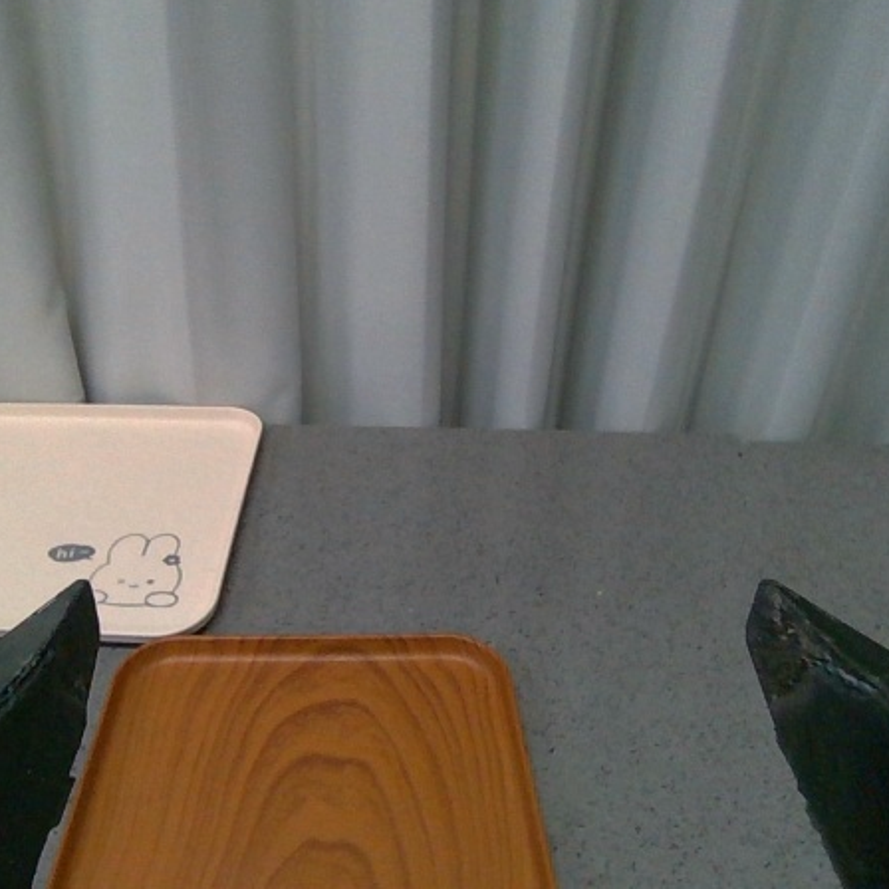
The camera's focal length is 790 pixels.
**Question:** Would a 400mm advance of the TCP along its approach vector fall short of the orange wood-grain tray @ (254, 761)?
**Answer:** No

**Question:** up or down in the picture so the gripper points at the orange wood-grain tray @ (254, 761)
Answer in a sentence.
**Answer:** To point right at the orange wood-grain tray @ (254, 761), the image-frame shift for the gripper is down.

**Question:** left or right of the jaws: the orange wood-grain tray @ (254, 761)
Answer in a sentence.
**Answer:** In this image, the orange wood-grain tray @ (254, 761) sits on the gripper's left.

